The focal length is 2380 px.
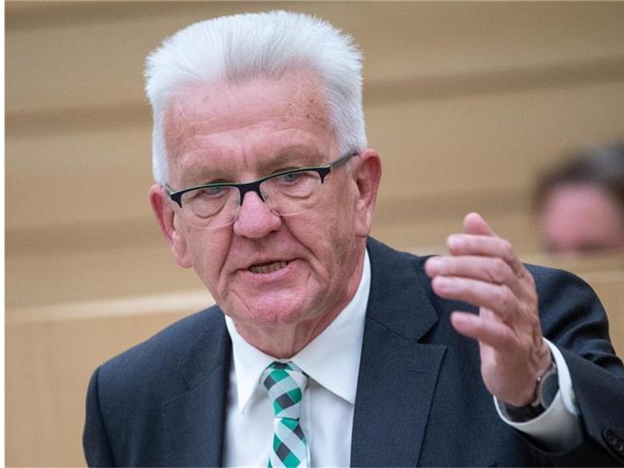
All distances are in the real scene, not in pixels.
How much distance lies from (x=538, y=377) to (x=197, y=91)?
1241mm

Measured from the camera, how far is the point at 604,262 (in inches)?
309

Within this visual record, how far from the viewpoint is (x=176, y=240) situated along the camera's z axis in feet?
18.6

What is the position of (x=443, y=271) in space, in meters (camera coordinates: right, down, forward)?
(0.23, 0.07, 4.16)

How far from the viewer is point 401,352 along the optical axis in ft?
17.4

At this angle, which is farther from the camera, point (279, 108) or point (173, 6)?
point (173, 6)

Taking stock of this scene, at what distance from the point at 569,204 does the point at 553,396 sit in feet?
12.4

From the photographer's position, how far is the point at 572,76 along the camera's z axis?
37.5 ft

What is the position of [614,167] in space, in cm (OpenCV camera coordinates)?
(103, -23, 812)

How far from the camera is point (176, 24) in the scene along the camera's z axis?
11705 mm

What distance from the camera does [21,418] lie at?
8.99 m

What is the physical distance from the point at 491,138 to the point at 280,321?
6.65 m

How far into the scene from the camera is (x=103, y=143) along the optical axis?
40.9ft

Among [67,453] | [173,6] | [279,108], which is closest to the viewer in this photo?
[279,108]

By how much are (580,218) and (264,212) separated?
10.8ft

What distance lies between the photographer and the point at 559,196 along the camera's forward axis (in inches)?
327

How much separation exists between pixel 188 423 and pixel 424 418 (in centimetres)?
81

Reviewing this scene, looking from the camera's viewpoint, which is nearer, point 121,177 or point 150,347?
point 150,347

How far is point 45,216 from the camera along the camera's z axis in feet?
42.1

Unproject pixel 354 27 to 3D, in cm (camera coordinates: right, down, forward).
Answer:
(20, -100, 1159)

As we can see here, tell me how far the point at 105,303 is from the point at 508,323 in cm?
538

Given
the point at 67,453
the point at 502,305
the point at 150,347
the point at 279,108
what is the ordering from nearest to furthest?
1. the point at 502,305
2. the point at 279,108
3. the point at 150,347
4. the point at 67,453

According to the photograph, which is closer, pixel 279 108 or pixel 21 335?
pixel 279 108
